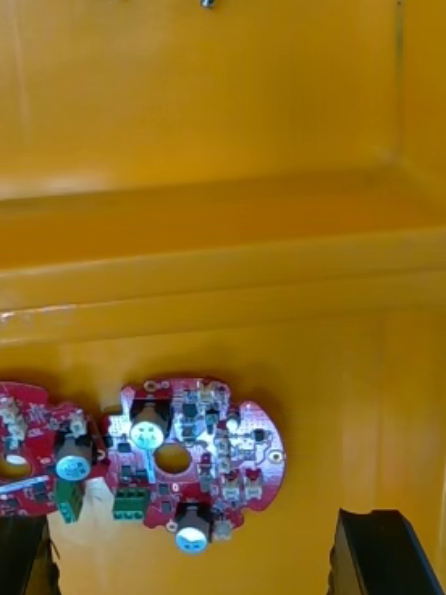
Query: Find the depth of the spot at pixel <354, 403>. [cm]
Result: Measured from the camera, the spot at pixel <354, 403> is 32.0 cm away.
Query: How far is the yellow bin at <311, 380> from where the picture was taken in cm?
Result: Relative to the camera, the yellow bin at <311, 380> sits at a depth of 31.3 cm.
Query: For this image, determine the depth of the spot at pixel <63, 503>. [cm]
Result: The range from the camera to the spot at pixel <63, 503> is 30.8 cm.
Query: Determine whether the spot at pixel <333, 63> is located at a distance greater than 32 cm from the camera. Reply YES or NO.
Result: NO.
Query: Which is farther out, the spot at pixel <244, 484> or the spot at pixel <356, 296>?
Result: For the spot at pixel <244, 484> versus the spot at pixel <356, 296>, the deeper object is the spot at pixel <244, 484>.
Query: So how far is the spot at pixel <63, 503> from the yellow bin at <311, 380> in cm?
Result: A string stretched from the spot at pixel <63, 503> to the yellow bin at <311, 380> would measure 13.1 cm.
Query: How much distance separates the camera from the spot at pixel <21, 369> in cm?
Result: Relative to the camera, the spot at pixel <21, 369> sits at a depth of 29.4 cm.
